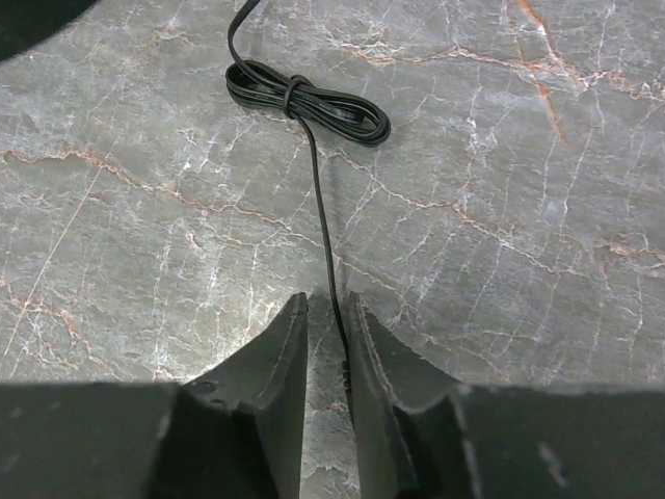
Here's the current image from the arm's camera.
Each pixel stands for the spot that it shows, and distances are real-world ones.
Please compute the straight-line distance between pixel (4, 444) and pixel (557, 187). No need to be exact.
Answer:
16 cm
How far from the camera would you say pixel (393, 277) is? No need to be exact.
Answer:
15 cm
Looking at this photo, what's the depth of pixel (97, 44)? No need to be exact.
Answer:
19 cm
